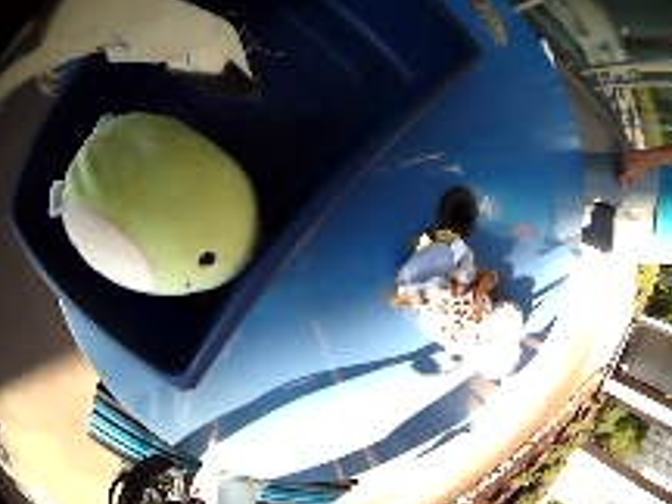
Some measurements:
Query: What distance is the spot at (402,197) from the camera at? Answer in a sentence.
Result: Along the camera's viewing axis, the spot at (402,197) is 26.6 cm out.
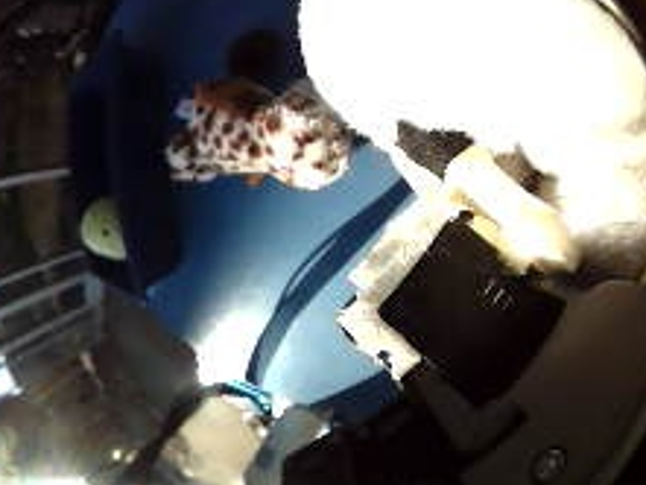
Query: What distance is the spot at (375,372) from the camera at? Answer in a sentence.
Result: Along the camera's viewing axis, the spot at (375,372) is 28.6 cm out.
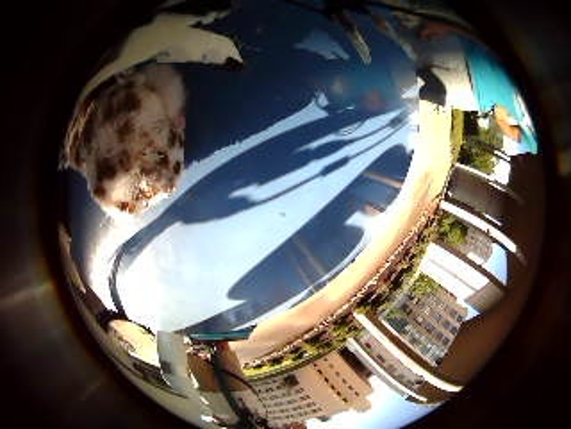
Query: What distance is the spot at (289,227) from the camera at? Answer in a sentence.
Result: Along the camera's viewing axis, the spot at (289,227) is 17.4 cm out.
